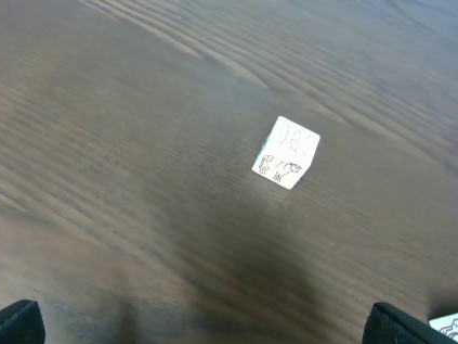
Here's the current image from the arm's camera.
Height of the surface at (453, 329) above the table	18 mm
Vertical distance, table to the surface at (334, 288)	0 mm
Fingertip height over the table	90 mm
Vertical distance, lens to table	187 mm
